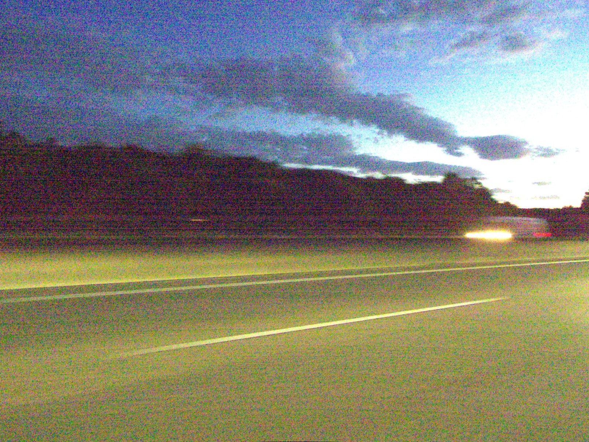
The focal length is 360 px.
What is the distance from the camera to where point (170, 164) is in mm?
38200

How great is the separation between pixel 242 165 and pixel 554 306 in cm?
3604

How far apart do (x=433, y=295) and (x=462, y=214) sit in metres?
50.2

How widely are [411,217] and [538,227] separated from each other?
1762 cm

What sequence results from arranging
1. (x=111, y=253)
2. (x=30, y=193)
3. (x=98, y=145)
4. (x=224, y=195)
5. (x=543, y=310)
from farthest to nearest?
(x=224, y=195) > (x=98, y=145) > (x=30, y=193) > (x=111, y=253) > (x=543, y=310)

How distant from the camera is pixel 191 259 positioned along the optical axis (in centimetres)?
915

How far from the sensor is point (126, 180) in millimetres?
31442

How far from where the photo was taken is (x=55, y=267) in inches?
306

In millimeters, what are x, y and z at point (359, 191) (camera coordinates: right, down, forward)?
(7891, -3443, 43572)

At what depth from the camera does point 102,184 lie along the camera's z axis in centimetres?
3056

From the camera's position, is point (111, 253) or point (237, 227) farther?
point (237, 227)

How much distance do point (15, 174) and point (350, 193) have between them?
3094 cm

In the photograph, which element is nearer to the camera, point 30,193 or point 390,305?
point 390,305

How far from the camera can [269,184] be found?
3757 centimetres

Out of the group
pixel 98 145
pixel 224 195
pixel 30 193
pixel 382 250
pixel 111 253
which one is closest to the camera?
pixel 111 253

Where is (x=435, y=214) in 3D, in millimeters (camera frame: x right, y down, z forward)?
(19611, -900, 50021)

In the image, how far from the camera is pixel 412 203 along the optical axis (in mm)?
48182

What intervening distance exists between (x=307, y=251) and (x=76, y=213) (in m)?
25.5

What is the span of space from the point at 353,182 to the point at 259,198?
14.7 metres

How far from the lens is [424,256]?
43.6 ft

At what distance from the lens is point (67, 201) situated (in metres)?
29.4

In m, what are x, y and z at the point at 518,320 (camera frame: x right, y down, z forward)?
(3.47, 1.49, 5.55)

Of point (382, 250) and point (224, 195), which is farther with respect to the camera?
point (224, 195)
